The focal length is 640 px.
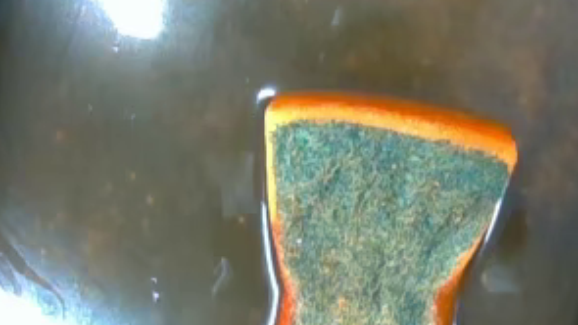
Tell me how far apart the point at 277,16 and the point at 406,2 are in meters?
0.030

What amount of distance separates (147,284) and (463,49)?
99 mm

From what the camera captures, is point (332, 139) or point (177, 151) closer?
point (332, 139)

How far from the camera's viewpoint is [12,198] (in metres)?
0.170

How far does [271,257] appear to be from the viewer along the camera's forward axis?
16.4cm

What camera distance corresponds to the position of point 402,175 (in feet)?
0.419

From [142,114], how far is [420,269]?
7.7cm

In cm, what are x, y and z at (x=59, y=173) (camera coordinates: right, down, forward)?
(-5.4, 0.3, 16.7)

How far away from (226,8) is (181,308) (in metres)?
0.076

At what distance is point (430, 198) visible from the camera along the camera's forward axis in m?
0.127

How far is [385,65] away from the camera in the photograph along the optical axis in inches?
6.03

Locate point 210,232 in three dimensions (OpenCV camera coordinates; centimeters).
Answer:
(-1.9, 1.8, 16.5)

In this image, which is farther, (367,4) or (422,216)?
(367,4)

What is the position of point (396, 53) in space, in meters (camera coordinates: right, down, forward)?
(0.026, -0.026, 0.152)

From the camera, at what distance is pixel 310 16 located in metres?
0.154

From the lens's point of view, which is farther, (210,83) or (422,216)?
(210,83)

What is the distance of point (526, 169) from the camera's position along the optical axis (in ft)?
0.499

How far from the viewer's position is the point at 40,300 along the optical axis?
0.174 metres

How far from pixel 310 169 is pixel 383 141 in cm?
1.6

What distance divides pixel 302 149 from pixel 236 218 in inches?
1.60

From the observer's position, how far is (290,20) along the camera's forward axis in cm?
15.5
